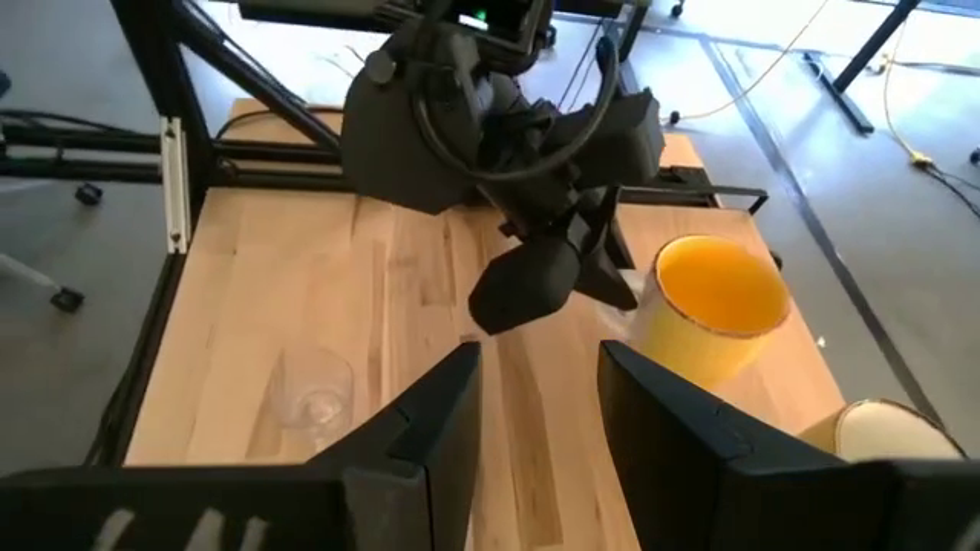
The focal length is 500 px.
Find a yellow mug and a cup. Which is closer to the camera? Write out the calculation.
Yellow mug: at (712, 308), depth ≈ 34.1 cm
Cup: at (876, 429), depth ≈ 30.7 cm
Depths: 30.7 < 34.1
Closer: cup
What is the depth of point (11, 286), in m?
1.361
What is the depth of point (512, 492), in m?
0.495
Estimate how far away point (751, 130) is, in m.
2.584
